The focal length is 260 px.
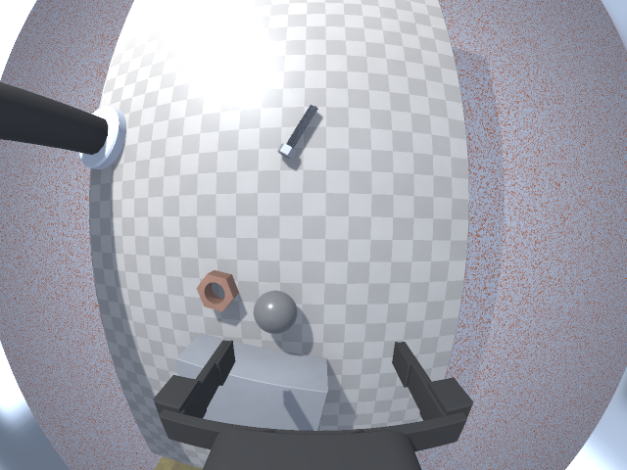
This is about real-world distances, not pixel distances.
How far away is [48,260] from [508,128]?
10.798 ft

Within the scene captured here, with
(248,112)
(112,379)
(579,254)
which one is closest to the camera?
(248,112)

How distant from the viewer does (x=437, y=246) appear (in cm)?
26.6

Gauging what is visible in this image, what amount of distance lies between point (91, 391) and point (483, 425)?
320.7cm

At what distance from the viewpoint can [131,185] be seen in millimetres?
268

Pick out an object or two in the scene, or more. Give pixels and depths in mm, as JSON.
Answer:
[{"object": "bolt", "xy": [297, 133], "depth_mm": 249}, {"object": "box", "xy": [262, 386], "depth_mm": 216}, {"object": "nut", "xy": [210, 295], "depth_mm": 267}, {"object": "ball", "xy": [275, 312], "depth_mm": 232}]

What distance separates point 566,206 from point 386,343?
6.006ft

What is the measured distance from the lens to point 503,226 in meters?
1.136

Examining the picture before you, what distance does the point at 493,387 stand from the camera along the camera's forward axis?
1226mm

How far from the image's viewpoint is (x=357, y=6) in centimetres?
24.1

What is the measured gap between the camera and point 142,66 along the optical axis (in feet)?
0.830

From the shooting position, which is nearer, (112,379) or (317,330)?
(317,330)

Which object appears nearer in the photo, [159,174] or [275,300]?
[275,300]

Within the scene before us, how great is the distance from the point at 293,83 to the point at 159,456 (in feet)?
9.038

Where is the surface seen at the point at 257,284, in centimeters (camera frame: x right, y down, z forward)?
(-6.2, 5.4, 27.5)

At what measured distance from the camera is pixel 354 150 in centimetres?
26.0

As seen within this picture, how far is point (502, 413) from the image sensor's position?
1.250 metres

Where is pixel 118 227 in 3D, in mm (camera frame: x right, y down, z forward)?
(-260, -10, 274)
